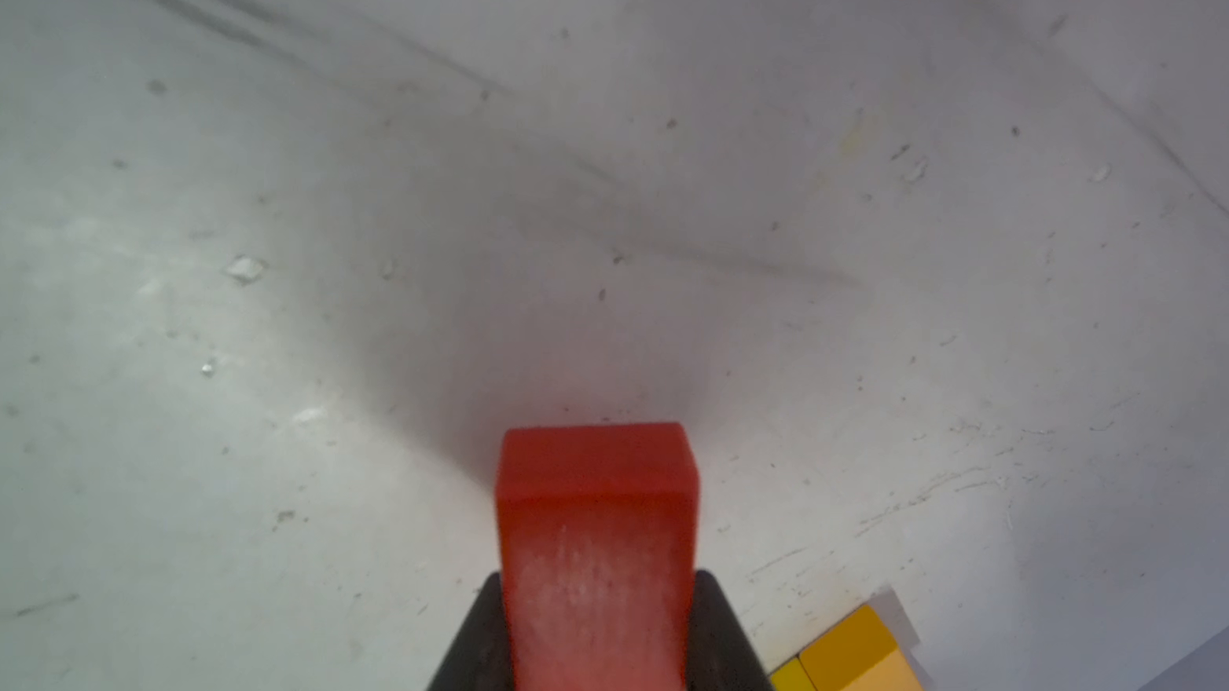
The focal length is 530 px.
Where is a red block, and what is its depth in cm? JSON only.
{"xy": [597, 491], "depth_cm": 7.4}
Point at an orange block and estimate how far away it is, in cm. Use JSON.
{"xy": [854, 661], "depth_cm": 17.2}
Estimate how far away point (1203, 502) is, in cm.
24.7
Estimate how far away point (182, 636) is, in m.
0.095
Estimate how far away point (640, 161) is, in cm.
8.2
